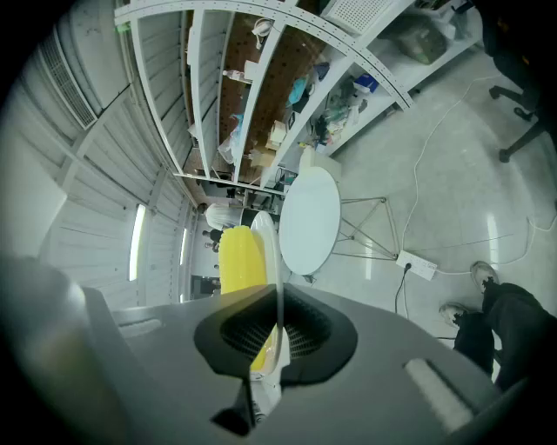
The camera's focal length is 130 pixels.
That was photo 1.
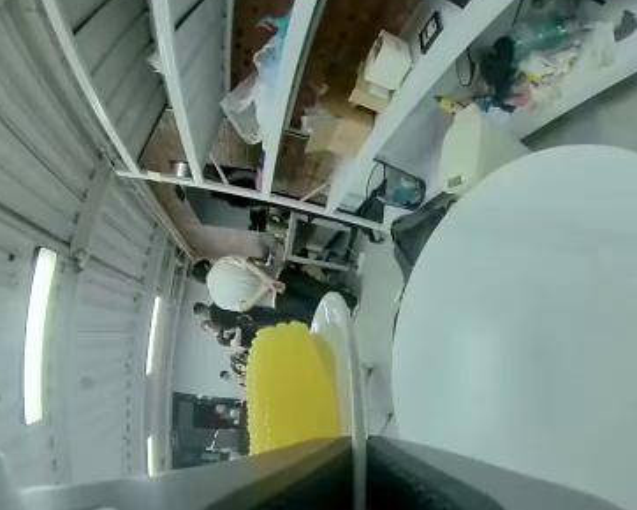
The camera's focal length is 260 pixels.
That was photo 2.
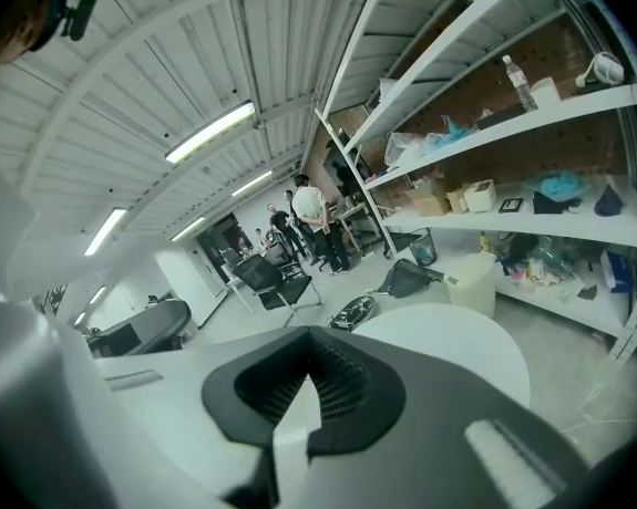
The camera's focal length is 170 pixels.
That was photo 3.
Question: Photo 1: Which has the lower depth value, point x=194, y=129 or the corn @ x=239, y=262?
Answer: the corn @ x=239, y=262

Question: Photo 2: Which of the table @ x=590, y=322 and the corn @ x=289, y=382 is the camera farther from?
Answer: the table

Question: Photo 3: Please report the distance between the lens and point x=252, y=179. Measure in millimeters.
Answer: 3768 mm

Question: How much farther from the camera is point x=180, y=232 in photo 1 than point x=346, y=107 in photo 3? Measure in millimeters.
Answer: 2400 mm

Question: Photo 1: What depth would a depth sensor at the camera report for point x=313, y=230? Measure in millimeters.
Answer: 490 mm

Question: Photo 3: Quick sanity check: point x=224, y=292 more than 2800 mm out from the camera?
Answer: yes

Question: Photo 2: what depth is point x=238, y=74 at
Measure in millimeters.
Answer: 1517 mm

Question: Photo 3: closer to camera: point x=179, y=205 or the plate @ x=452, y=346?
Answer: the plate @ x=452, y=346

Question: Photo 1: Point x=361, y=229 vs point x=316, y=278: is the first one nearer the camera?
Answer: yes

